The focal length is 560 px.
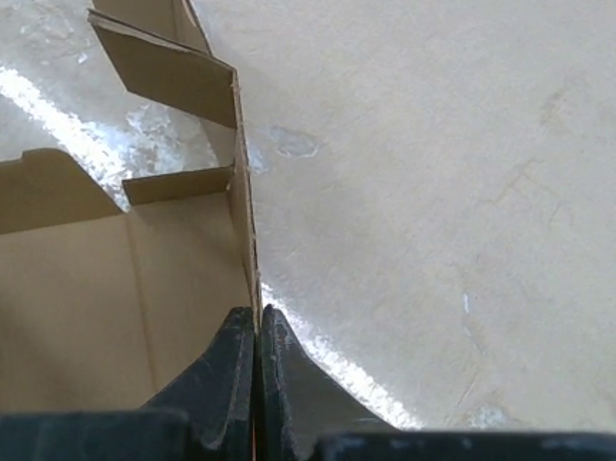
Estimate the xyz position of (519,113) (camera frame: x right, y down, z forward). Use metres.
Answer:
(0.110, -0.061, 0.305)

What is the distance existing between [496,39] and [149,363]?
0.795 feet

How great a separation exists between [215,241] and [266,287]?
32 mm

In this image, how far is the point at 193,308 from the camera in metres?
0.251

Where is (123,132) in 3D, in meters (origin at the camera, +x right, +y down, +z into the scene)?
(-0.087, -0.046, 0.260)

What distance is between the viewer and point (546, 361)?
0.943 ft

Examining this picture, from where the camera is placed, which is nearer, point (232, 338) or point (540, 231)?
point (232, 338)

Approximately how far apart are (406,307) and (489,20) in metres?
0.160

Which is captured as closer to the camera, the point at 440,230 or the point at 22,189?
the point at 22,189

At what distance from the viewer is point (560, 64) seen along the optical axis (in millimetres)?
315

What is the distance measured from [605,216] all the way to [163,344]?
9.27 inches

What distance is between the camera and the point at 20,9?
0.258 meters

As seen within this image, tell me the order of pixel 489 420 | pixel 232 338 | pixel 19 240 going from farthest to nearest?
pixel 489 420 > pixel 19 240 > pixel 232 338

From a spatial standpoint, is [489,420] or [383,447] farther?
[489,420]

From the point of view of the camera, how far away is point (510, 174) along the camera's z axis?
29.9 centimetres

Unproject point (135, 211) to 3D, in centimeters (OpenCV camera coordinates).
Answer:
(-7.9, -0.8, 25.3)

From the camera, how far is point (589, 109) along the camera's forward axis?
0.314m

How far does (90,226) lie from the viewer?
24.7cm

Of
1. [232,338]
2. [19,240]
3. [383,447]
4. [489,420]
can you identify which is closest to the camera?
[383,447]

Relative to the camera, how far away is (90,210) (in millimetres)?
249

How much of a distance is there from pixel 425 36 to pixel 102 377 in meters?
0.232

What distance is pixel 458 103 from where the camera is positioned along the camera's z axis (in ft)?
0.978

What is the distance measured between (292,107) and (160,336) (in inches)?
4.98
